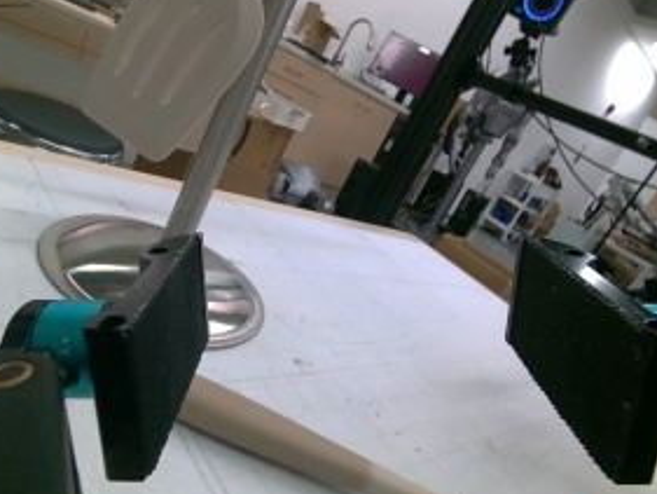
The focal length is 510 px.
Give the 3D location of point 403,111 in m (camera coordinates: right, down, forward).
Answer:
(0.524, -0.957, 3.604)

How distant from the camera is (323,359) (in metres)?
0.342

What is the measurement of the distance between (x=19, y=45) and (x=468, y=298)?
1750 mm

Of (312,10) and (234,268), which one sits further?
(312,10)

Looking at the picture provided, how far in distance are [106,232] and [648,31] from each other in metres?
6.584

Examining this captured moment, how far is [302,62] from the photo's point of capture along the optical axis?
302.7cm

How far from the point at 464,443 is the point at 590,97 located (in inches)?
240.65

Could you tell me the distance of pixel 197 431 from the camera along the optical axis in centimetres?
22.9

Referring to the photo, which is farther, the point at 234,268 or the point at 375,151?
the point at 375,151

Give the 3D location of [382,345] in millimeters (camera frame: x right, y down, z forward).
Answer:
(43, 78, 408)

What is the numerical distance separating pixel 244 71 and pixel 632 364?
26.4 cm

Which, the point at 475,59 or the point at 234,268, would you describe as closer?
the point at 234,268

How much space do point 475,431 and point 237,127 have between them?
0.855 feet

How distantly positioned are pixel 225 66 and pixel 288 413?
0.178 m

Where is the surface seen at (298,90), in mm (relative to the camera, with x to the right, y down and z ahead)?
(-189, -958, 3100)

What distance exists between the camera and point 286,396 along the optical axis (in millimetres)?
284

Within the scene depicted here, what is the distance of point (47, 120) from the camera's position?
1119mm

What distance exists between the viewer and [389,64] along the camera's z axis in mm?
3623

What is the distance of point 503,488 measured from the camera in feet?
1.021

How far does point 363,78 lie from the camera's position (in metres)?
3.647

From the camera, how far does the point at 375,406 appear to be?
1.057 feet

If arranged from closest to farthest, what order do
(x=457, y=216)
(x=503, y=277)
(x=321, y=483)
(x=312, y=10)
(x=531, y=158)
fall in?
(x=321, y=483), (x=503, y=277), (x=312, y=10), (x=457, y=216), (x=531, y=158)

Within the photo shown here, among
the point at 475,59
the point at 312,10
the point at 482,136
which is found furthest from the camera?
the point at 482,136
